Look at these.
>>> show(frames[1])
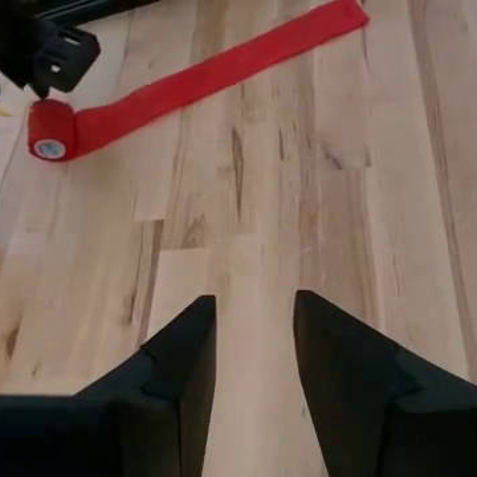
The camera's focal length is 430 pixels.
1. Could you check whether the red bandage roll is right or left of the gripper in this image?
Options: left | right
left
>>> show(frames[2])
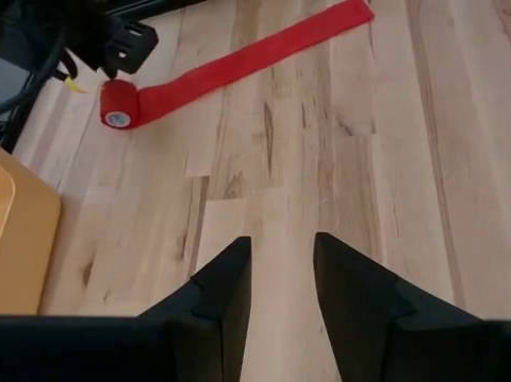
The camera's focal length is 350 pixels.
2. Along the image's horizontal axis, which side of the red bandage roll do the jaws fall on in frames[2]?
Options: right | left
right
